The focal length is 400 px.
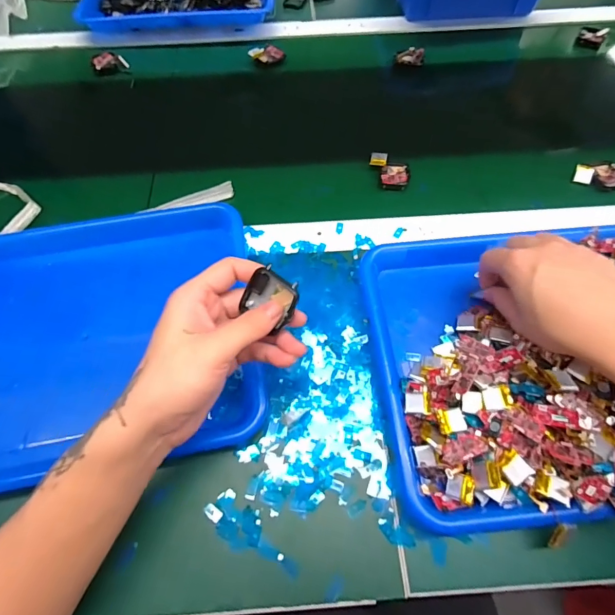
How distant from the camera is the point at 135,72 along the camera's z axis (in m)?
0.58

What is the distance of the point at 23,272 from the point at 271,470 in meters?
0.33

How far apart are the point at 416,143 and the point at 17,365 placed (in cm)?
65.8

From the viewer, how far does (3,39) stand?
2.011ft

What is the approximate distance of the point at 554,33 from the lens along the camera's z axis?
96.7 centimetres

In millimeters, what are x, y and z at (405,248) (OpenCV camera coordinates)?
(101, -63, 407)

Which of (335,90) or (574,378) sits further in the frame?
(335,90)

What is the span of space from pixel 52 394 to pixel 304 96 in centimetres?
56.6

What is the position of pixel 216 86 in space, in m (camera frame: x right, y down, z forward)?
(-0.147, -0.360, 0.599)

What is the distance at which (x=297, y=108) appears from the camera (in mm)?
651

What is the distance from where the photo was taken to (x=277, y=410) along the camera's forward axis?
371 mm

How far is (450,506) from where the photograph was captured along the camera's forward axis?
32.7 centimetres

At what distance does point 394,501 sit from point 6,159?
0.89 m

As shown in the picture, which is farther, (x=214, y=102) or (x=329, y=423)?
(x=214, y=102)

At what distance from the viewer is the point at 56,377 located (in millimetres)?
435

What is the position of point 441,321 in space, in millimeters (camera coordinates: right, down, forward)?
(133, 11, 404)

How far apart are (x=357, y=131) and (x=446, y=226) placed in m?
0.32

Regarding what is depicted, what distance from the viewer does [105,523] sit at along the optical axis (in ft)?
0.88

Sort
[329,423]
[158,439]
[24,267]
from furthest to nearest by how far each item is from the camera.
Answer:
[24,267] → [329,423] → [158,439]

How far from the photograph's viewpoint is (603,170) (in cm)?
47.9

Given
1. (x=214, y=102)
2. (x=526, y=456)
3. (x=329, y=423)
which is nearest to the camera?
(x=526, y=456)

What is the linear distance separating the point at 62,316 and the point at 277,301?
0.30m
